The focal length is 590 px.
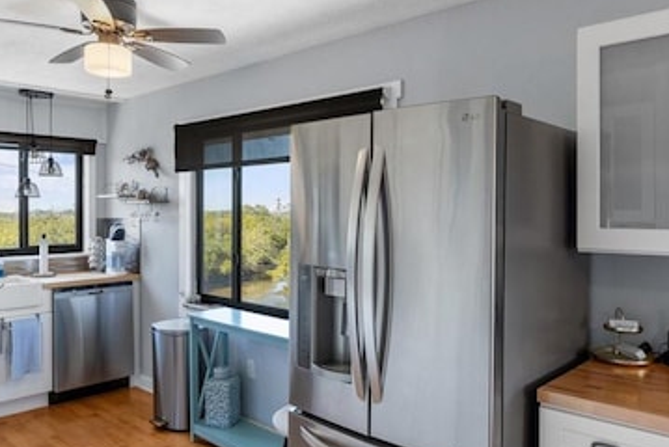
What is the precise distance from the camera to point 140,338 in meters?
4.83

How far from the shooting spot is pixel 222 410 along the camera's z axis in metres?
3.74

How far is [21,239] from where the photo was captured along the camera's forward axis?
4.78m

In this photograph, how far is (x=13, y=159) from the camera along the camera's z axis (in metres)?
4.72

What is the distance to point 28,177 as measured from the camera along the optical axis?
4.77m

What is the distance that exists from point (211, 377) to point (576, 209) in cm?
260

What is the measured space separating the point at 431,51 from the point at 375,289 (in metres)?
1.45

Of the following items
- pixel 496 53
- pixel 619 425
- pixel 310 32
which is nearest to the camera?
pixel 619 425

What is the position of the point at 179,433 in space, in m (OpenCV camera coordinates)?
(-1.02, 1.38, 3.88)

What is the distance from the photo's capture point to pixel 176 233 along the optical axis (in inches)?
177

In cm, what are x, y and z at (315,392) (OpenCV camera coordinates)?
(-7, 63, 220)

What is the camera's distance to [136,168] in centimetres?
489

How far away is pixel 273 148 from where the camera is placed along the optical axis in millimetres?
3744

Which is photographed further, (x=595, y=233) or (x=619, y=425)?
(x=595, y=233)

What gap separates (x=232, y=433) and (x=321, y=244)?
2.02 m

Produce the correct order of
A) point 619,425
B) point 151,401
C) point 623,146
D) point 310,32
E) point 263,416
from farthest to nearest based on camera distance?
point 151,401 > point 263,416 > point 310,32 > point 623,146 > point 619,425

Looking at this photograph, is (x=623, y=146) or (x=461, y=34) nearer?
(x=623, y=146)

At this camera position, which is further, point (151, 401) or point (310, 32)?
point (151, 401)

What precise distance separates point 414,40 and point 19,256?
366cm

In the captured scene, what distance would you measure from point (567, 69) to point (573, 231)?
2.31 ft

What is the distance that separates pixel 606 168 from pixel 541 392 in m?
0.81

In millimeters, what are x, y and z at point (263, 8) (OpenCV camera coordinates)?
(-345, -1047, 2828)

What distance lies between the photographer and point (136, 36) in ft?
8.61
